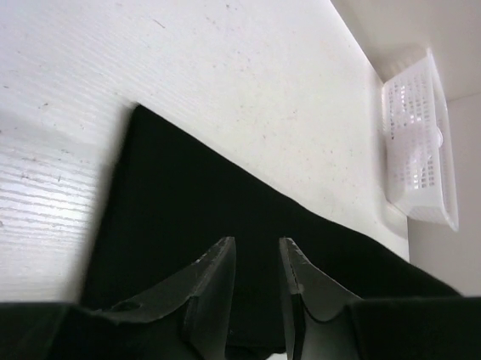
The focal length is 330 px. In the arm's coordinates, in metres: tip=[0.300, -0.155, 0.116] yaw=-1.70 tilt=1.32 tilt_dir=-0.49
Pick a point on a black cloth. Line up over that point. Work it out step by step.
Black cloth: pixel (196, 205)
Spot straight below the gripper: (130, 258)
Error right in the image ≈ 0.051 m
Error up in the image ≈ 0.045 m
Image right, in the arm's axes = (cos(yaw), sin(yaw)) = (cos(-1.70), sin(-1.70)) = (-0.129, -0.992)
Image up, in the arm's axes = (-sin(yaw), cos(yaw)) = (0.992, -0.129)
Move = error right · image right + error up · image up = 0.051 · (-0.129, -0.992) + 0.045 · (0.992, -0.129) = (0.038, -0.056) m
Goal = tip + move = (0.300, -0.155) + (0.038, -0.056) = (0.338, -0.211) m
Length of the move = √(0.038² + (-0.056)²) = 0.068 m
Lined up already (within 0.02 m)? 0.068 ≥ 0.02, so no
